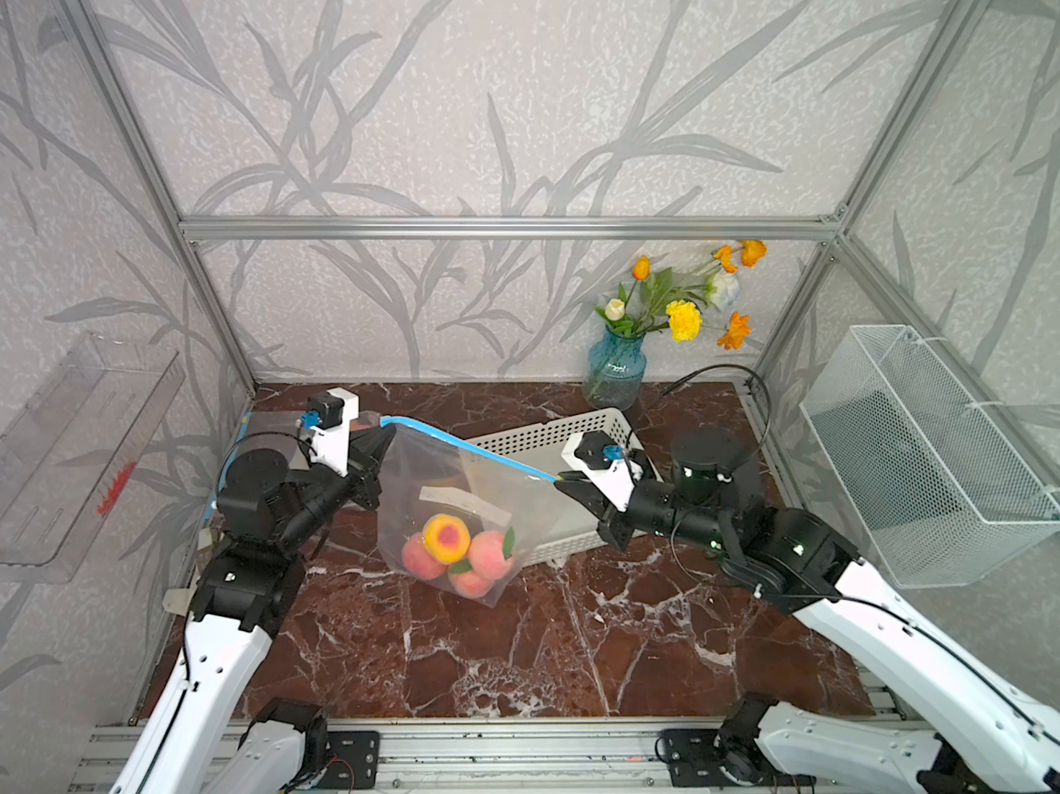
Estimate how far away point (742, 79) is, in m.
0.808
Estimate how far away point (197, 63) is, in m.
0.779
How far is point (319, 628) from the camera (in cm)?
87.8
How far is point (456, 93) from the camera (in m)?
0.822
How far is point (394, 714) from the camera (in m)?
0.794
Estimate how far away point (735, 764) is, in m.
0.667
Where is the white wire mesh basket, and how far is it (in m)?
(960, 511), 0.610 m
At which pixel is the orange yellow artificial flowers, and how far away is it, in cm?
(673, 304), 95.0 cm
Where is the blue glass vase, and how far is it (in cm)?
(617, 365), 110.9 cm
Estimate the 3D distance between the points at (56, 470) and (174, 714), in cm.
46.9
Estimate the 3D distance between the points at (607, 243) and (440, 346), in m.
0.418
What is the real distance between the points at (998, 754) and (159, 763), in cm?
62.9
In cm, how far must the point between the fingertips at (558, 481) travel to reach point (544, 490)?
2.1
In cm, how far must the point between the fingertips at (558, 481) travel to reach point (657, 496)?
13.4
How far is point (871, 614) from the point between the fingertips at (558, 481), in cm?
32.3
